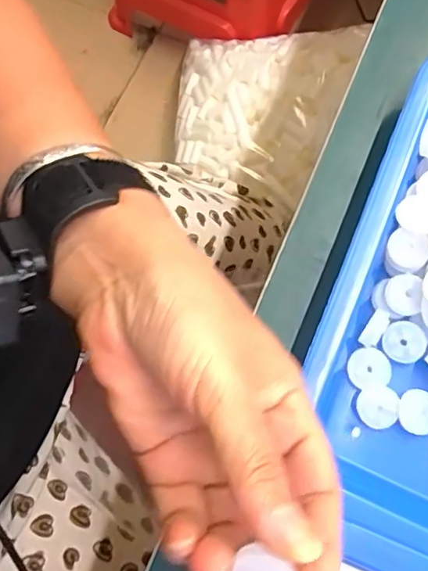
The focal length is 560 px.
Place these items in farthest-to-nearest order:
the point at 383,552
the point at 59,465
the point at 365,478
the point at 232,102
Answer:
1. the point at 232,102
2. the point at 59,465
3. the point at 365,478
4. the point at 383,552

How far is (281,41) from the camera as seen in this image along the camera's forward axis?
957 mm

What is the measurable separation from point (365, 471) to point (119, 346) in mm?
146

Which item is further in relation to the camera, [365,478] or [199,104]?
[199,104]

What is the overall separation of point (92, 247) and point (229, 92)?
0.76m

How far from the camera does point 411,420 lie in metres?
0.29

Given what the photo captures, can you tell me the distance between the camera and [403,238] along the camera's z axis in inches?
11.32

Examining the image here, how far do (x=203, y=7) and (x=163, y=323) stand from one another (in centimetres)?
101.0

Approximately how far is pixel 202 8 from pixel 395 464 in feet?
3.25

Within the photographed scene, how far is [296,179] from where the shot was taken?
0.87 meters

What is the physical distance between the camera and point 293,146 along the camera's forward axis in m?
0.88

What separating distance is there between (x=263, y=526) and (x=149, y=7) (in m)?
1.10

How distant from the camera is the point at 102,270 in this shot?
0.734 ft

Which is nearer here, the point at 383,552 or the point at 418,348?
the point at 383,552

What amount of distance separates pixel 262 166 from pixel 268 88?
0.15 m

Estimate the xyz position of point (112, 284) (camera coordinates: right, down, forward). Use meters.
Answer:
(-0.040, -0.002, 0.221)

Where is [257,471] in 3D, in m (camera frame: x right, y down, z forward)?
(0.014, 0.059, 0.189)

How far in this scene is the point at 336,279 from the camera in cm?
28.1

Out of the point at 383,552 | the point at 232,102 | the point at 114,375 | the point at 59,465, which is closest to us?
the point at 114,375

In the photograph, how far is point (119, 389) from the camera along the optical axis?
0.22m

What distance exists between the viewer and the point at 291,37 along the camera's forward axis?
955 mm

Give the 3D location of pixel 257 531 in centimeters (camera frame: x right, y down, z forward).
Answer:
(1.4, 7.6, 18.6)

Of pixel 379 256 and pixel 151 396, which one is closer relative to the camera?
pixel 151 396
